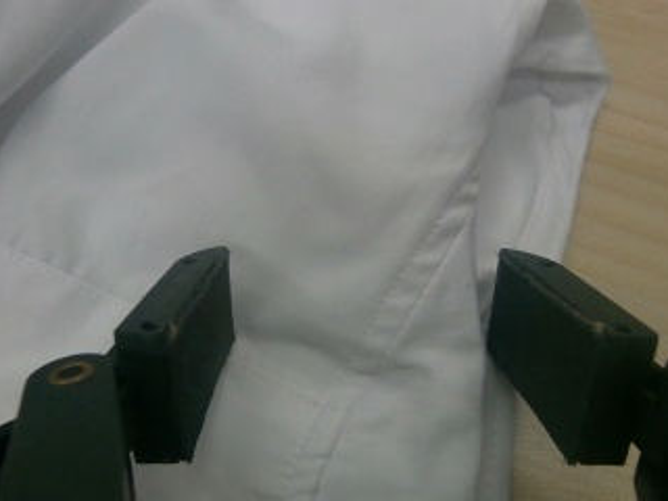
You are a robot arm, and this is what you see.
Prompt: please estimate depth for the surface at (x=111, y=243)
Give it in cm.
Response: 10.2 cm

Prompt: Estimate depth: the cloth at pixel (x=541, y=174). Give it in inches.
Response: 4.3 in

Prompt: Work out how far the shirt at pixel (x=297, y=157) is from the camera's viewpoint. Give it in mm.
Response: 107 mm

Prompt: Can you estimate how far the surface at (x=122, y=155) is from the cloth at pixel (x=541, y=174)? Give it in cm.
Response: 10.5 cm

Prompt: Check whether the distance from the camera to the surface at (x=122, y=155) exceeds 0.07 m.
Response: yes

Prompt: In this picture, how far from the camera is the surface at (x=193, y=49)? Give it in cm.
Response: 12.8 cm

